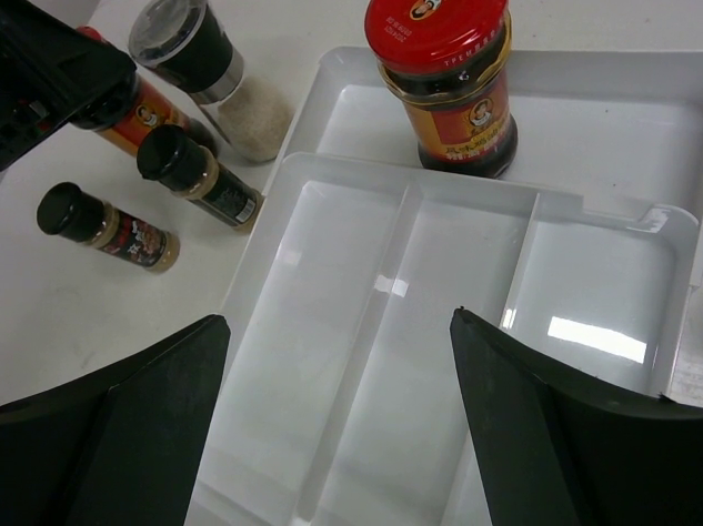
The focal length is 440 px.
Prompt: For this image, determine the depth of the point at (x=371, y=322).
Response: 29.4 centimetres.

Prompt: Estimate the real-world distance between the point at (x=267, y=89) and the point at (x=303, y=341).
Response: 20.1 centimetres.

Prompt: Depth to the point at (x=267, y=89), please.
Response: 34.9 centimetres.

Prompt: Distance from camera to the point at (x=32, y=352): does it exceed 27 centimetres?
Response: Yep.

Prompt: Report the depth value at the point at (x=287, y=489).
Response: 28.9 centimetres.

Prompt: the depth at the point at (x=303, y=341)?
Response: 31.9 centimetres.

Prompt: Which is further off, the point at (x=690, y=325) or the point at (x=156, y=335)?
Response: The point at (x=156, y=335).

